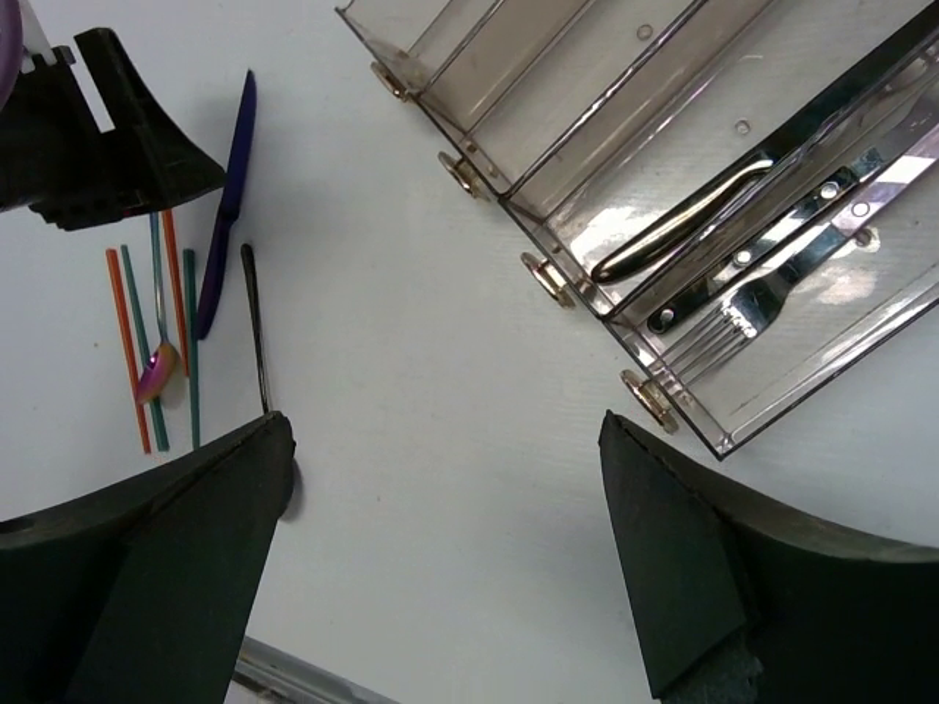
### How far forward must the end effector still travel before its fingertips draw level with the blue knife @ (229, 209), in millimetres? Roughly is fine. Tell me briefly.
Roughly 293 mm.

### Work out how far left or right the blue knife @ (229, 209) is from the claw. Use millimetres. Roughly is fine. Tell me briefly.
184 mm left or so.

